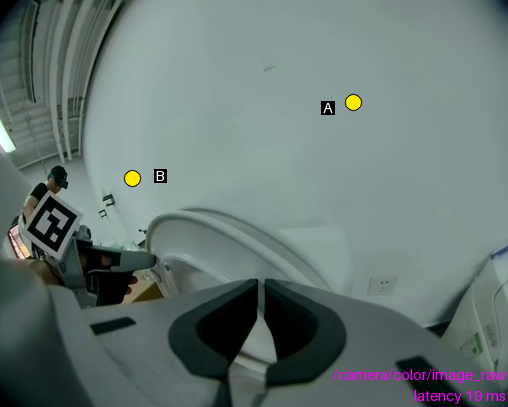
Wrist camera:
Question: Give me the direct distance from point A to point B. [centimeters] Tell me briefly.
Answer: Roughly 97.1 cm in a straight line.

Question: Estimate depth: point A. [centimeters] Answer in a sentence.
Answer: It's about 19.5 cm away.

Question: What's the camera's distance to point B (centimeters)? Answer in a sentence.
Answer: Point B sits about 64.6 cm away.

